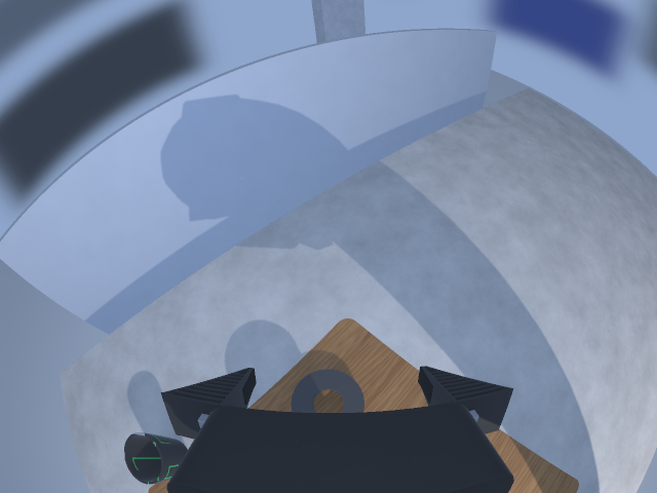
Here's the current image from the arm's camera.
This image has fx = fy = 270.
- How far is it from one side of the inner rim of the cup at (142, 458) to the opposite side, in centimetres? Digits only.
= 5
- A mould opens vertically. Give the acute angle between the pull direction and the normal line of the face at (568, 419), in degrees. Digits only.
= 0
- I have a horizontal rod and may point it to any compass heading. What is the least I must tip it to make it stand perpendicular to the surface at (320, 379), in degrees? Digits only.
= 90
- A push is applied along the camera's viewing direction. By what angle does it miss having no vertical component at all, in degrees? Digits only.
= 54
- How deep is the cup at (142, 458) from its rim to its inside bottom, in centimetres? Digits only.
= 6
